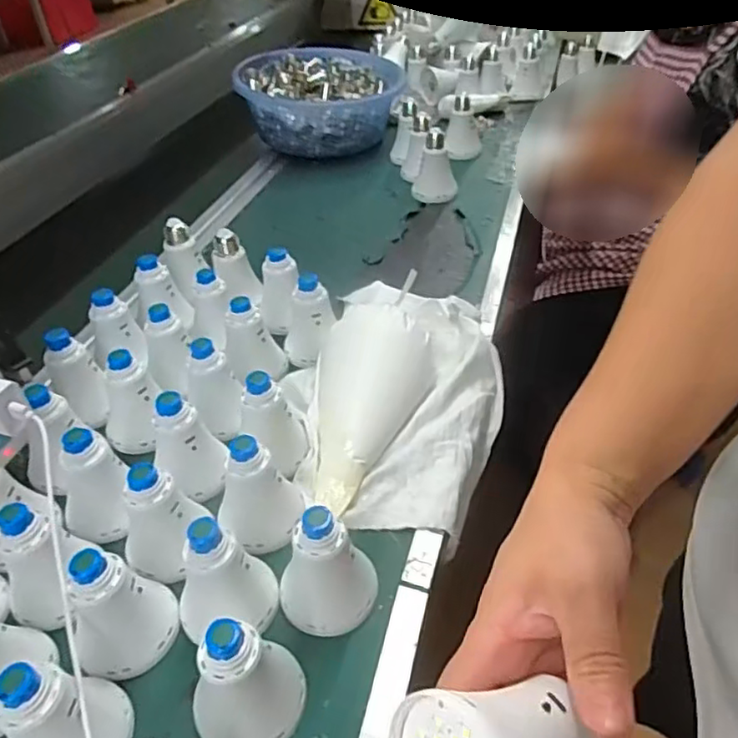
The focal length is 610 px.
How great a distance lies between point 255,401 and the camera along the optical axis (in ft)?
1.550

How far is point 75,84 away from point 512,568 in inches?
75.28

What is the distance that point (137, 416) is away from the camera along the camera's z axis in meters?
0.514

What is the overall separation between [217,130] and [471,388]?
80.5cm

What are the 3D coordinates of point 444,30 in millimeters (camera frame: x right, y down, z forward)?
(141, -634, 1150)

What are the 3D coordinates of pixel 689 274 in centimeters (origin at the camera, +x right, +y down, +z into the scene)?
(16.0, -4.7, 30.7)

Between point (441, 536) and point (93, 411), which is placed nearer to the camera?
point (441, 536)

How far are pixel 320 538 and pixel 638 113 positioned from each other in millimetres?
889

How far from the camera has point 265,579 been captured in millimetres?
407

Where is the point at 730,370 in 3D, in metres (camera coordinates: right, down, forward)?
(0.179, 0.001, 0.305)

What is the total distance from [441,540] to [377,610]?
0.070 meters

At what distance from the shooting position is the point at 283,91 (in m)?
1.048

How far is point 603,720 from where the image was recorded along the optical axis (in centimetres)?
22.5

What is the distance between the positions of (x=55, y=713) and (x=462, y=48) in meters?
1.208

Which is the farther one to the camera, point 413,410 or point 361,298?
point 361,298

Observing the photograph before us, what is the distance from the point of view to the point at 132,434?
0.525 metres

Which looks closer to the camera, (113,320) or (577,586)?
(577,586)

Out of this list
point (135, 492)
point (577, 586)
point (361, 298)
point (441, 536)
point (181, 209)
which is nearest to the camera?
point (577, 586)

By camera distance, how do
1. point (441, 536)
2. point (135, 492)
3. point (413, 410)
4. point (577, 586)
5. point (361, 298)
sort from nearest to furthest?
1. point (577, 586)
2. point (135, 492)
3. point (441, 536)
4. point (413, 410)
5. point (361, 298)

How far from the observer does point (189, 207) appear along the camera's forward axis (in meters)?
0.889

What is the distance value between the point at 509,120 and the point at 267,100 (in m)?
0.419

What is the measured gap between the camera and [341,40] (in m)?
1.664

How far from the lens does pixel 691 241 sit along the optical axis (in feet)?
1.013
